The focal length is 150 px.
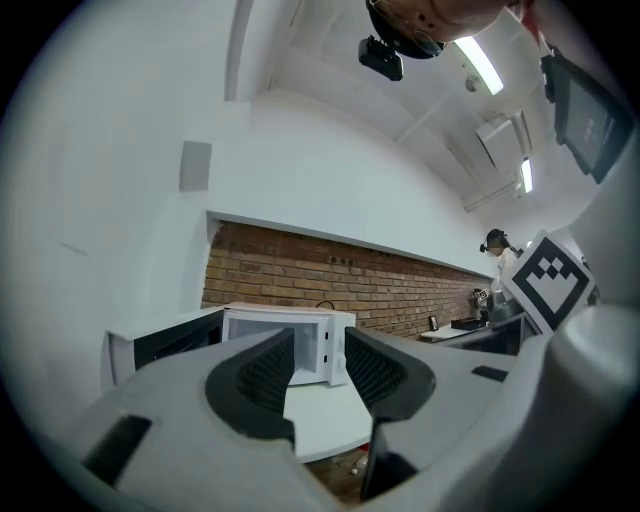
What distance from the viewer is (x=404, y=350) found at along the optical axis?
6.8 cm

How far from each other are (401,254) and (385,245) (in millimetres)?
259

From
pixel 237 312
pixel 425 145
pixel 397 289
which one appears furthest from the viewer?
pixel 425 145

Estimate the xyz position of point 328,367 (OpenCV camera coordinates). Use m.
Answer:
(0.027, 0.374, 0.430)

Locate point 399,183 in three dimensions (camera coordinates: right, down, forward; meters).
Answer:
(0.773, -0.695, 1.298)

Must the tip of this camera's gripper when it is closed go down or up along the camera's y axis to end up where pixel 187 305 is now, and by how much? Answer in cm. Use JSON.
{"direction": "down", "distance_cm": 16.4}

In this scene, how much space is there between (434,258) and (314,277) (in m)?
1.17

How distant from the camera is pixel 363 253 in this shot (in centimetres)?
107.7

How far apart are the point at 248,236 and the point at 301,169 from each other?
522 millimetres

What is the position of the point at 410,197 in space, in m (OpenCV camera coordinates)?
(0.891, -0.564, 1.311)

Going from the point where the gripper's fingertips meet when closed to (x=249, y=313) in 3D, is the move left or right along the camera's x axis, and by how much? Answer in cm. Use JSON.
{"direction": "left", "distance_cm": 21.3}

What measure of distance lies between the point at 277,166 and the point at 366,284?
3.138 ft

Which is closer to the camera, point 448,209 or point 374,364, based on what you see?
point 374,364

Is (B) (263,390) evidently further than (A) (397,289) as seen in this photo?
No

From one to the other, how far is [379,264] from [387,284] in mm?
168

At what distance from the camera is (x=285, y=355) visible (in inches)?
3.72

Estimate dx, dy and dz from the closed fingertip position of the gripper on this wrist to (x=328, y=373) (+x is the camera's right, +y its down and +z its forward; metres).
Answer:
(0.019, 0.339, 0.311)

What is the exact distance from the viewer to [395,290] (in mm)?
1111

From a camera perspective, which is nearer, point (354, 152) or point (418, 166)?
point (354, 152)

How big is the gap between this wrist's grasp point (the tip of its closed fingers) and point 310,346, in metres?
0.48

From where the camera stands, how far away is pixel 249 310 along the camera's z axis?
1.311 feet

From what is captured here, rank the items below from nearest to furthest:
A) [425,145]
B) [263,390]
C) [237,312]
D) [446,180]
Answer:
[263,390]
[237,312]
[425,145]
[446,180]

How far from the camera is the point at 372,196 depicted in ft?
3.47

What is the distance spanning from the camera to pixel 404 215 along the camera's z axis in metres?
1.17

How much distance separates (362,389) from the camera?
0.08m

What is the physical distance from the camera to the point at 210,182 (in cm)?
61.9

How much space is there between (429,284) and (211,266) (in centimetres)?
180.2
